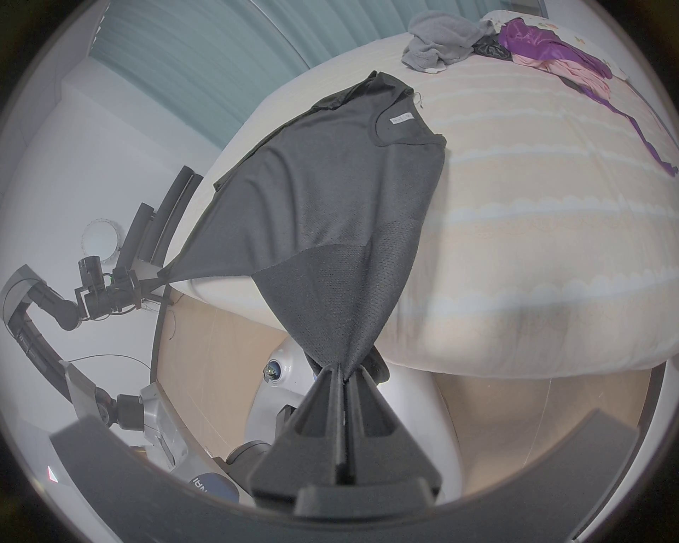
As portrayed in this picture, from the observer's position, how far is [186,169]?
63.27 inches

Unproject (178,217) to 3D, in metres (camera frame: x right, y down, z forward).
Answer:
(-1.819, -0.604, 1.610)

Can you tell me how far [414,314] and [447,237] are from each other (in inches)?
2.74

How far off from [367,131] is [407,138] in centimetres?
7.9

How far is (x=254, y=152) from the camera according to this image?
433 millimetres

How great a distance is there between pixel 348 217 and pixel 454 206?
0.104 m

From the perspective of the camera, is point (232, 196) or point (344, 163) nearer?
point (344, 163)

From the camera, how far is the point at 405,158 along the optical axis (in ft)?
0.559

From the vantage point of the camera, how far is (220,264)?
11.03 inches

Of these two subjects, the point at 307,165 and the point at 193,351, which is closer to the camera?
the point at 307,165

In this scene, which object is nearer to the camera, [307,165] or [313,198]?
[313,198]

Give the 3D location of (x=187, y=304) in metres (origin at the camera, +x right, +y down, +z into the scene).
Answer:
(-1.414, 0.306, 1.393)

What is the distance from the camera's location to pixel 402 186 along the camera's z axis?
158mm

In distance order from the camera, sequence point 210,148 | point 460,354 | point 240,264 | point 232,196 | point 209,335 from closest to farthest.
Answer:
point 460,354
point 240,264
point 232,196
point 209,335
point 210,148

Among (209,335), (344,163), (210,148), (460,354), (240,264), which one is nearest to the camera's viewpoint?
(460,354)

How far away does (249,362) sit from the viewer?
2.580 ft

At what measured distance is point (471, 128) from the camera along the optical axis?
0.155m

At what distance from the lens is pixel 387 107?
230 mm

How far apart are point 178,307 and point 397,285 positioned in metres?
2.233

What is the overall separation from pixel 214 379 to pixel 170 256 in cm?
77.0

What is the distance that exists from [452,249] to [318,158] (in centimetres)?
23.3

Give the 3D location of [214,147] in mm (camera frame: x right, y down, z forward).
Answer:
(-1662, -1649, 1853)

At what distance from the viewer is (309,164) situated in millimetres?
259
